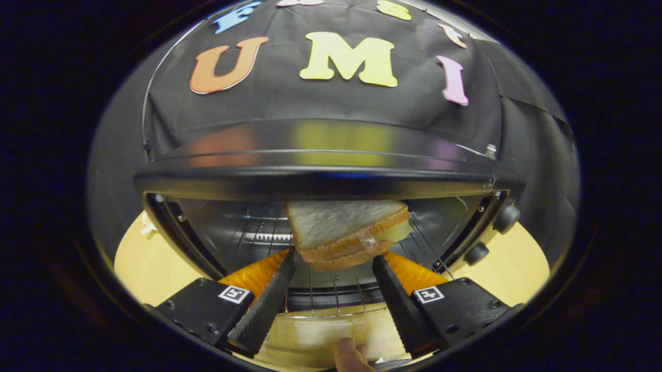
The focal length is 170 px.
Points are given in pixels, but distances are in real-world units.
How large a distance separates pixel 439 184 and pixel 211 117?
2.039ft

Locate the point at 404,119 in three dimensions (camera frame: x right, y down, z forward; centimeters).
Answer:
(24.0, -27.6, 49.4)

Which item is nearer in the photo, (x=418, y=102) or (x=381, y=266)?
(x=381, y=266)

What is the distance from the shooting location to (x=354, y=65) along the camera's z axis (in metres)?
0.406

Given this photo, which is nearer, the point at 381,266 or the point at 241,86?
the point at 381,266

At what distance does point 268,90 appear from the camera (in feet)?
1.311

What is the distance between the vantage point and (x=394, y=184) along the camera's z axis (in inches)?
2.51

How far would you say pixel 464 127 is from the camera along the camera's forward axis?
51.9cm

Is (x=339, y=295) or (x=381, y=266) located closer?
(x=381, y=266)

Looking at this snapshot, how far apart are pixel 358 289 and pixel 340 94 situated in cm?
55.5

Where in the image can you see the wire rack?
(335, 297)

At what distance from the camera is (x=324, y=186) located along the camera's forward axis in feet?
0.197

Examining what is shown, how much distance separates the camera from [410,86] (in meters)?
0.442

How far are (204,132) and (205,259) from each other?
1.763ft

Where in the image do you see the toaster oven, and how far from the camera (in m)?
(321,176), 0.058 m

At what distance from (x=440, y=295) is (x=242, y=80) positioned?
0.666m

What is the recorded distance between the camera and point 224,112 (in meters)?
0.391

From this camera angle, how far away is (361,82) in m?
0.434

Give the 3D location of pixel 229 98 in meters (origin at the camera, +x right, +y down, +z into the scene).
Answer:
(-0.344, -0.338, 0.375)
